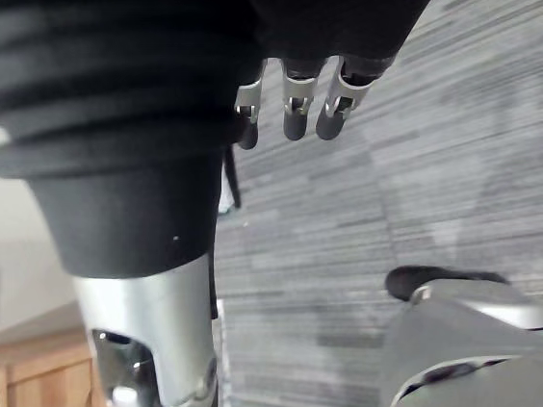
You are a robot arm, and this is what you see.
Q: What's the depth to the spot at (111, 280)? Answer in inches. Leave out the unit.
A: 2.3
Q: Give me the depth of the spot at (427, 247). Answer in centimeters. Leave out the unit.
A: 56.3
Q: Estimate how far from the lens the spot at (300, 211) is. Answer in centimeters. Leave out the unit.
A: 71.5
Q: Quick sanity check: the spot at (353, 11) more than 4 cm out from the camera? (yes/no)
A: yes
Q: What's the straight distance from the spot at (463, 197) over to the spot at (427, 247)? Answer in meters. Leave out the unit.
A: 0.109
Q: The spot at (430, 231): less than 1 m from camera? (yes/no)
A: yes
